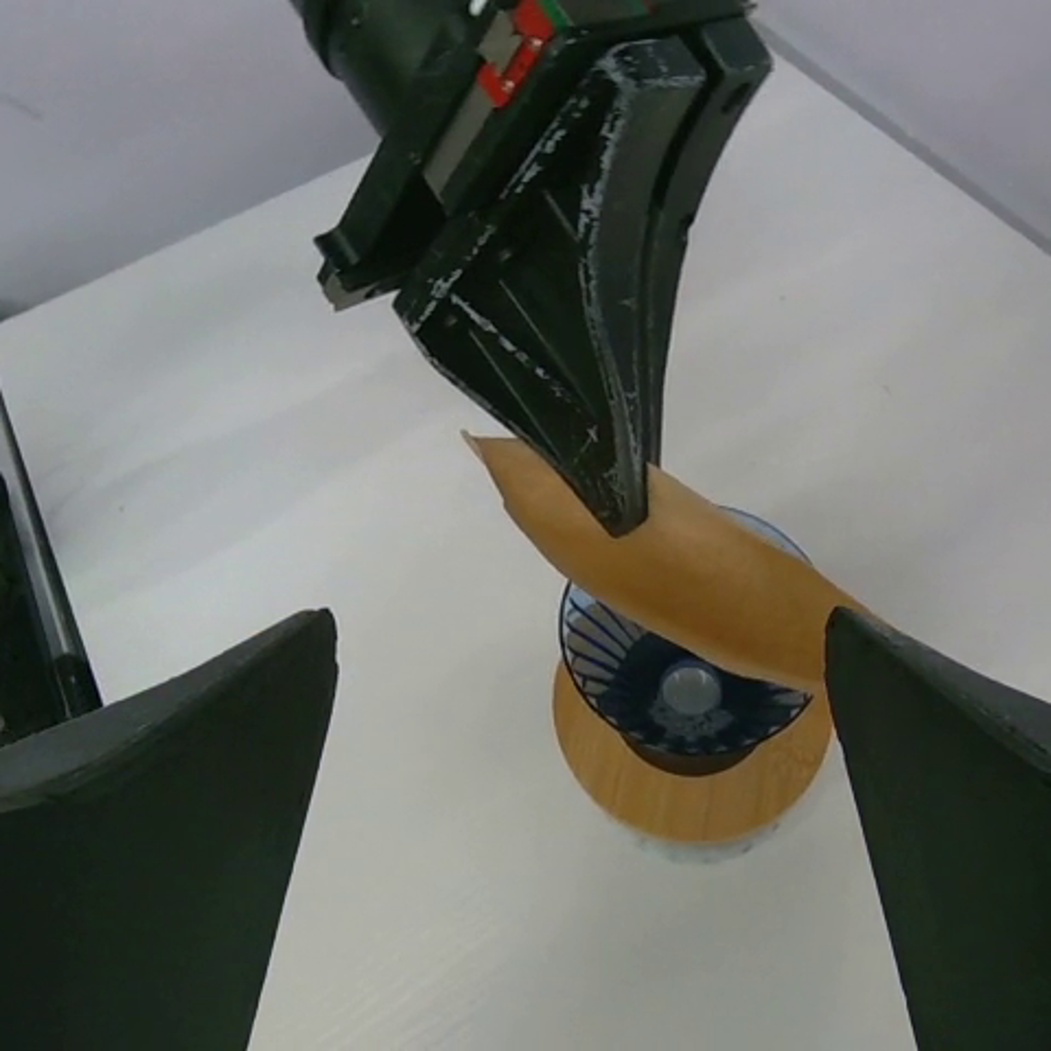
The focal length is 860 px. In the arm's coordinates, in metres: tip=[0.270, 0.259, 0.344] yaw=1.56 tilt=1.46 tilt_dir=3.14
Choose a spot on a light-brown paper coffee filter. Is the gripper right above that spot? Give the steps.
Light-brown paper coffee filter: pixel (701, 581)
Going straight down, the gripper lands at: (628, 919)
Error right in the image ≈ 0.028 m
Error up in the image ≈ 0.049 m
Image right, in the arm's axes = (cos(yaw), sin(yaw)) = (cos(1.56), sin(1.56)) = (0.011, 1.000)
Image up, in the arm's axes = (-sin(yaw), cos(yaw)) = (-1.000, 0.011)
Move = error right × image right + error up × image up = 0.028 × (0.011, 1.000) + 0.049 × (-1.000, 0.011) = (-0.049, 0.029) m
Target = tip + move = (0.270, 0.259) + (-0.049, 0.029) = (0.221, 0.288) m
Length of the move = √((-0.049)² + 0.029²) = 0.057 m
Lined up (within 0.02 m)? 0.057 ≥ 0.02, so no
